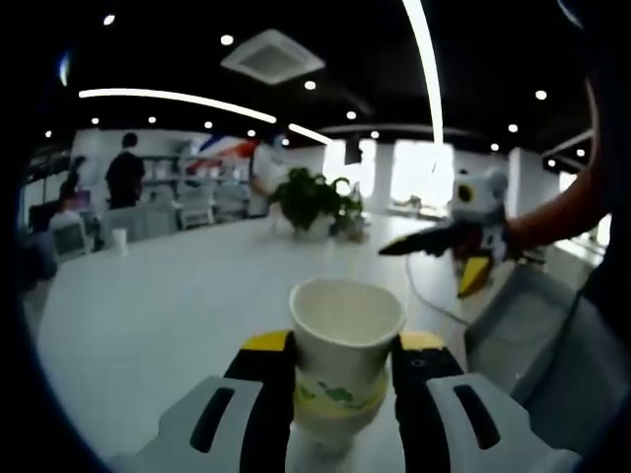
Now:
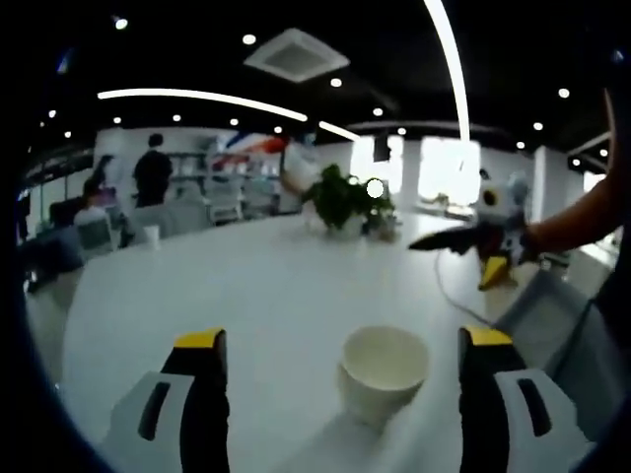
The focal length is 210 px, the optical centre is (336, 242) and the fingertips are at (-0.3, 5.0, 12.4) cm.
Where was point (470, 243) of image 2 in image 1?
[445, 246]
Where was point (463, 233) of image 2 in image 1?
[438, 233]
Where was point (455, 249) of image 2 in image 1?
[430, 252]
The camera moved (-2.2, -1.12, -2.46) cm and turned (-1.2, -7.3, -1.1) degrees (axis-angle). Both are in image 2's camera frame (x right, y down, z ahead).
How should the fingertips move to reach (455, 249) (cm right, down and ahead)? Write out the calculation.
Same point in image 1: (430, 252)
Lens distortion: too large to triangulate
Estimated depth ~ 29.4 cm
Right of the camera ~ 18.8 cm
Down from the camera ~ 1.2 cm
Offset = (right, down, depth) - fingertips = (18.8, 1.2, 29.4) - (-0.3, 5.0, 12.4) = (19.1, -3.8, 17.0) cm
Would the fingertips close on that exact spot? no
